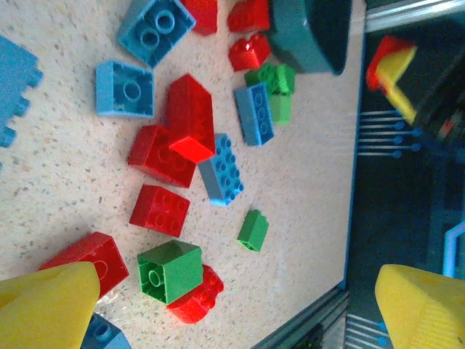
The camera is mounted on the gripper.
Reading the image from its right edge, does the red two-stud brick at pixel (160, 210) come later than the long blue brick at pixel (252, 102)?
Yes.

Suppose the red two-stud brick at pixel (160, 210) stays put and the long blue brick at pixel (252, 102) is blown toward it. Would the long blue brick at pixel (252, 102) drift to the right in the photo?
No.

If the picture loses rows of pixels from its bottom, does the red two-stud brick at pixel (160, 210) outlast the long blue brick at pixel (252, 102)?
No.

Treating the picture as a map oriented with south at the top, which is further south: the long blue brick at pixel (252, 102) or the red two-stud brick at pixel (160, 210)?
The long blue brick.

